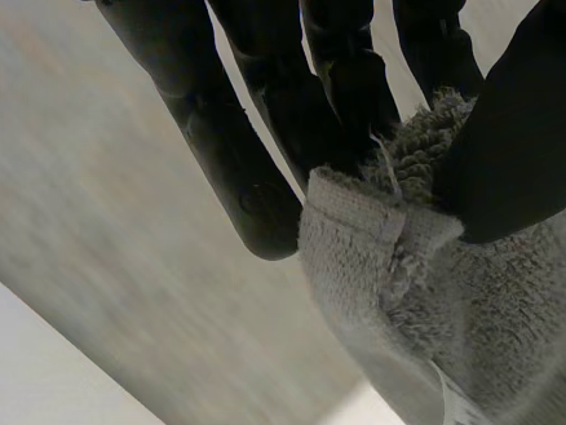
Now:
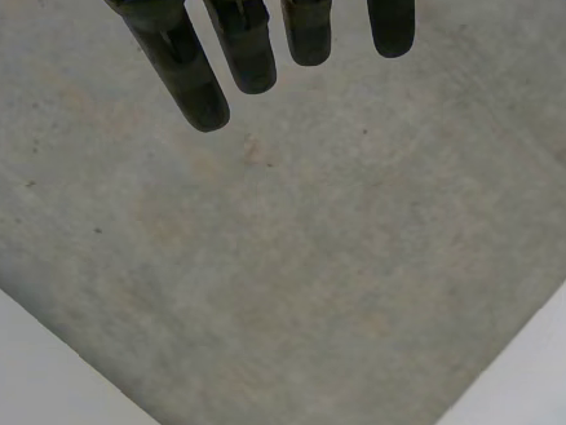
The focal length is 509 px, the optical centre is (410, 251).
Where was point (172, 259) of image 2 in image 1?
[122, 214]
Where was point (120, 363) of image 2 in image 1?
[62, 313]
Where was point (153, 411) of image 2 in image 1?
[94, 360]
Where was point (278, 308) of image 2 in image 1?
[225, 268]
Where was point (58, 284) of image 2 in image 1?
out of view
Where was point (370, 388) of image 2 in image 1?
[307, 346]
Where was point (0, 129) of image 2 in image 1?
out of view
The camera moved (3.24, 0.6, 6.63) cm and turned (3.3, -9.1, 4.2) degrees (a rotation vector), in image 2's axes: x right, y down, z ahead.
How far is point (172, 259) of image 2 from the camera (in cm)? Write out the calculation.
Same point in image 1: (122, 214)
Lens distortion: small
Corrected for the turn = (122, 214) rotated by (-3.3, 9.1, -4.2) degrees = (220, 262)
Parallax in x = 220 − 172 = 48 px
Pixels from centre = 220 − 410 = -190 px
Depth = (focal length × move right − pixels from centre × move ahead) / parallax = (509 × 3.24 − (-190) × 6.63) / 48 = (1649.16 − (-1259.7)) / 48 = 2908.86 / 48 = 60.6 cm
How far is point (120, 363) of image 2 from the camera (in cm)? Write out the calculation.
Same point in image 1: (62, 313)
Lens distortion: small
Corrected for the turn = (62, 313) rotated by (-3.3, 9.1, -4.2) degrees = (173, 357)
Parallax in x = 173 − 120 = 53 px
Pixels from centre = 173 − 410 = -237 px
Depth = (focal length × move right − pixels from centre × move ahead) / parallax = (509 × 3.24 − (-237) × 6.63) / 53 = (1649.16 − (-1571.31)) / 53 = 3220.47 / 53 = 60.8 cm
